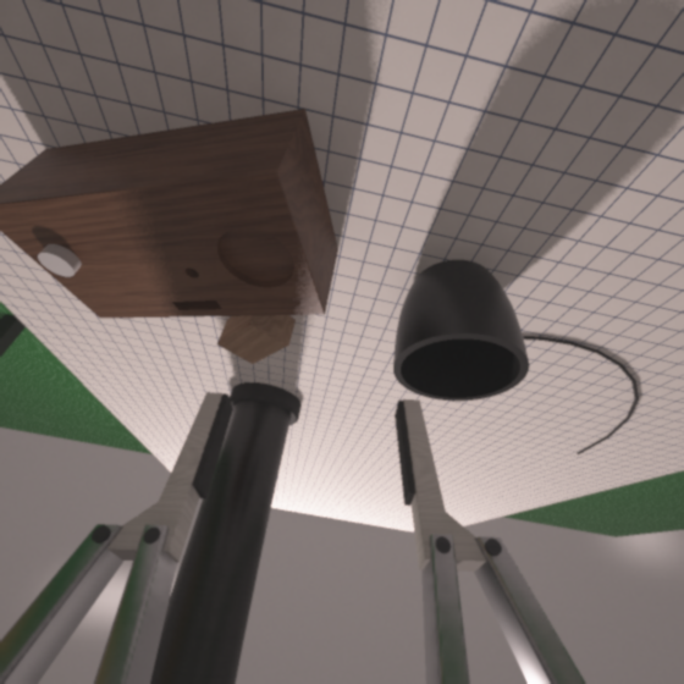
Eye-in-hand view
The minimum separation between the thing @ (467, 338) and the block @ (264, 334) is 92 mm.
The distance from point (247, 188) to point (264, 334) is 143 mm.
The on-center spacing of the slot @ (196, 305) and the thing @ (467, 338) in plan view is 159 mm.
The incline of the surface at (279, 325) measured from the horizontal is 90°.
